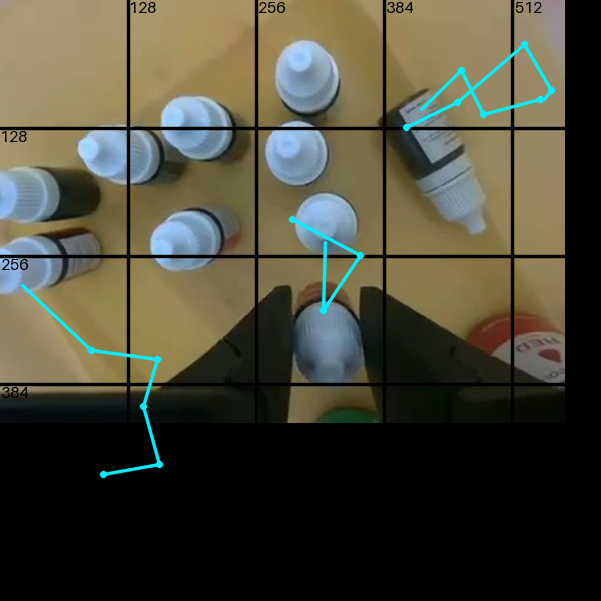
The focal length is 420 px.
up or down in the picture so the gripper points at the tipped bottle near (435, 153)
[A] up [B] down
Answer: A
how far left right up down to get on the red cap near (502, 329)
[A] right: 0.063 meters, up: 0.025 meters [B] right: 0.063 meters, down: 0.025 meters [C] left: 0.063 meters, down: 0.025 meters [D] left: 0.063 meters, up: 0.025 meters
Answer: B
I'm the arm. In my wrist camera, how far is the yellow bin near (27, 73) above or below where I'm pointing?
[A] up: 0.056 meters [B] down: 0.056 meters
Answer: A
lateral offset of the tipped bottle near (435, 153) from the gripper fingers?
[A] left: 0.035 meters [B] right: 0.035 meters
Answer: B
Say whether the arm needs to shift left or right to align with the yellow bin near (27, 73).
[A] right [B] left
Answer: B
